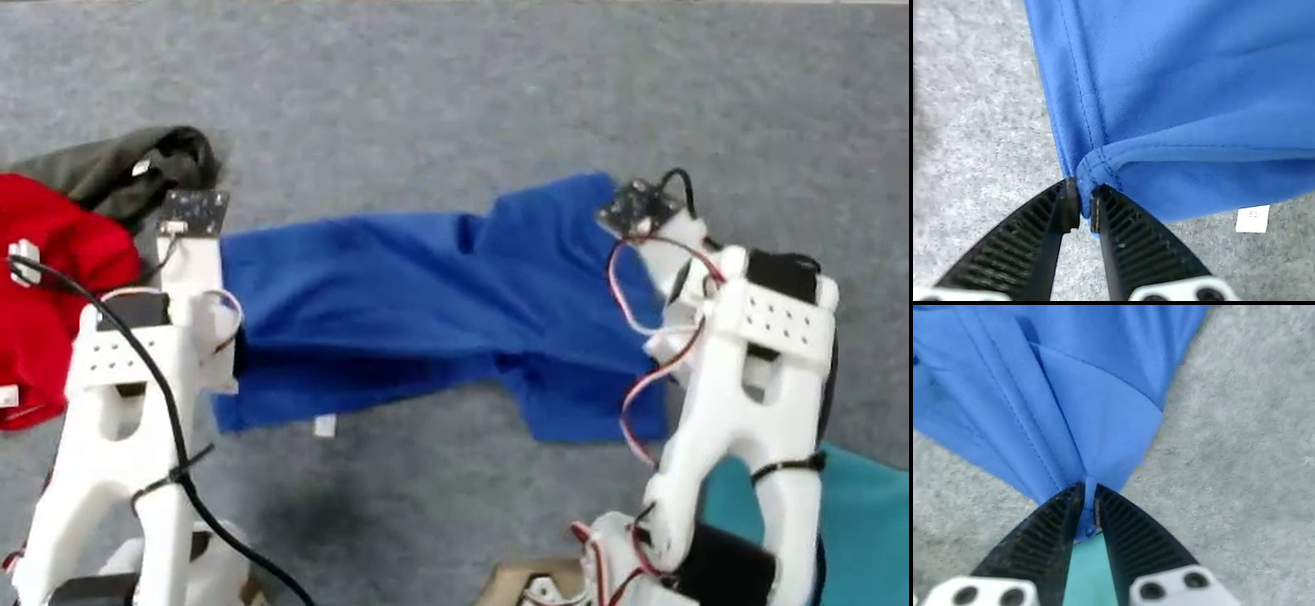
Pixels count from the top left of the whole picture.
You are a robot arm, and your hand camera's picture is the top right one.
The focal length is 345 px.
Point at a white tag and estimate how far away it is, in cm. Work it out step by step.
Pixel: (1252, 219)
Edge pixels: (1236, 217), (1267, 219)
Span in pixels = sqrt((1267 - 1236)^2 + (219 - 217)^2) = 31 px
Real span: about 1.4 cm
Distance = focal length * real span / span in pixels = 345 * 1.4 / 31 = 15.6 cm
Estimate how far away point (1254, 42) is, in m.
0.137
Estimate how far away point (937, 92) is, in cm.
15.4
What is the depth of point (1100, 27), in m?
0.137
